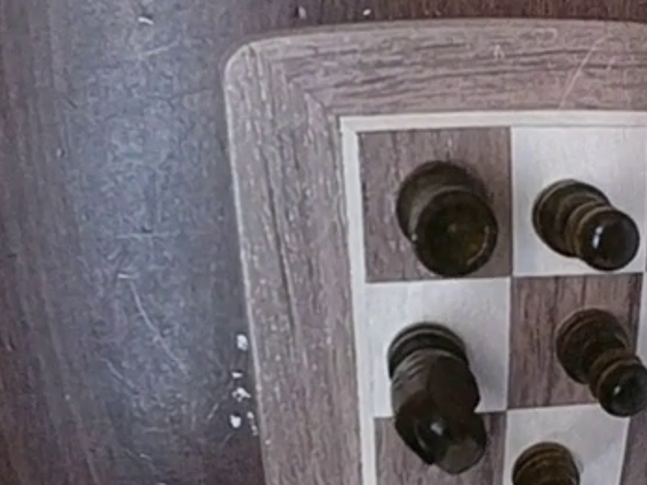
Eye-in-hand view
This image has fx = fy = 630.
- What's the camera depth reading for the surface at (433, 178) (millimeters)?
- 113 mm.
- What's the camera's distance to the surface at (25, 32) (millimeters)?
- 147 mm.
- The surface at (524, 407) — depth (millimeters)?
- 132 mm.
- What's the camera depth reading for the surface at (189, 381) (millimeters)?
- 163 mm.
